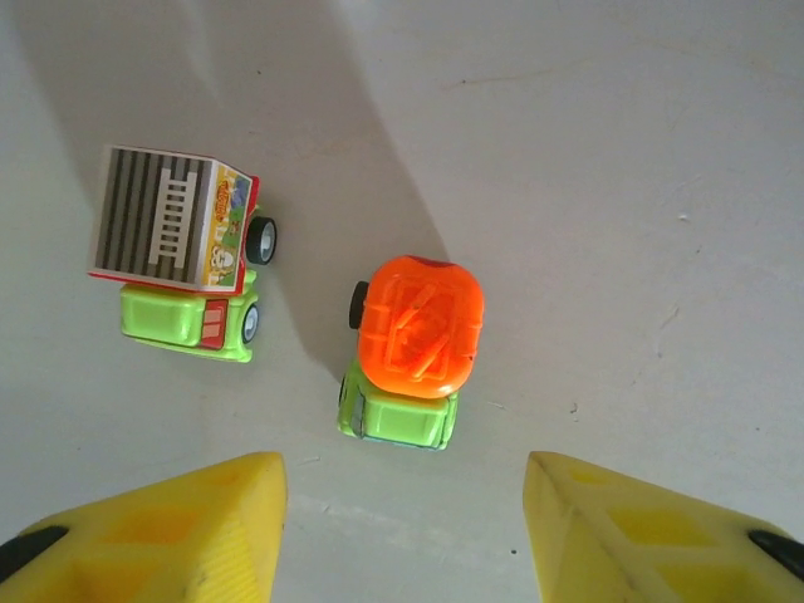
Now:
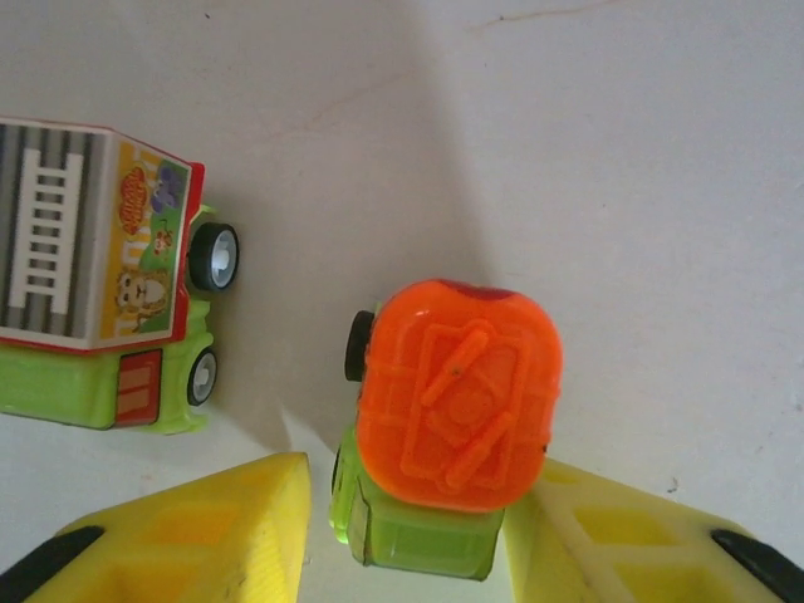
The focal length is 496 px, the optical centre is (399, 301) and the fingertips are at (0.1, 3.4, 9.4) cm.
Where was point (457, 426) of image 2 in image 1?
[417, 341]
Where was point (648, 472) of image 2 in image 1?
[555, 398]
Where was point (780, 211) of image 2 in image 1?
[650, 220]
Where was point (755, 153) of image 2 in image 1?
[635, 181]
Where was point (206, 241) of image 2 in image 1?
[258, 229]
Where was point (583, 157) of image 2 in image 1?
[517, 179]
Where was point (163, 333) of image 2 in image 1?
[231, 288]
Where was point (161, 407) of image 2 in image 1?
[225, 339]
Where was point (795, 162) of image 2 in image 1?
[661, 188]
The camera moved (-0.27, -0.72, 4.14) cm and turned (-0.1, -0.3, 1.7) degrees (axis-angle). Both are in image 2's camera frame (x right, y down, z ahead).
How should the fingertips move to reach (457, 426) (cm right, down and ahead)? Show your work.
Match in image 1: (417, 341)
Lens distortion: small
With the camera's turn undone = (417, 341) rotated by (0.1, 0.3, -1.7) degrees = (421, 340)
Disparity in y = 340 − 426 = -86 px
Pixels from centre = 340 − 301 = 39 px
Depth = (focal length × move down − pixels from centre × move ahead) ÷ disparity = (496 × (-0.72) − 39 × 4.14) ÷ (-86) = (-357.12 − 161.46) ÷ (-86) = -518.58 ÷ (-86) = 6.0 cm
Right of the camera = (x − centre x) × depth ÷ focal length = (457 − 399) × 6.0 ÷ 496 = 0.7 cm
Down from the camera = (y − centre y) × depth ÷ focal length = (426 − 301) × 6.0 ÷ 496 = 1.5 cm
From the fingertips = (right, down, depth) − fingertips = (0.7, 1.5, 6.0) − (0.1, 3.4, 9.4) = (0.6, -1.9, -3.4) cm
Would closing now pinch that exact spot? no
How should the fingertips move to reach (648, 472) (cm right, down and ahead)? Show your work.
Match in image 1: (555, 398)
Lens distortion: small
With the camera's turn undone = (555, 398) rotated by (0.1, 0.3, -1.7) degrees = (561, 393)
Disparity in x = 561 − 648 = -87 px
Pixels from centre = 561 − 399 = 162 px
Depth = (focal length × move right − pixels from centre × move ahead) ÷ disparity = (496 × (-0.27) − 162 × 4.14) ÷ (-87) = (-133.92 − 670.68) ÷ (-87) = -804.6 ÷ (-87) = 9.2 cm
Right of the camera = (x − centre x) × depth ÷ focal length = (648 − 399) × 9.2 ÷ 496 = 4.6 cm
Down from the camera = (y − centre y) × depth ÷ focal length = (472 − 301) × 9.2 ÷ 496 = 3.2 cm
From the fingertips = (right, down, depth) − fingertips = (4.6, 3.2, 9.2) − (0.1, 3.4, 9.4) = (4.5, -0.2, -0.2) cm
Would closing now pinch that exact spot? maybe
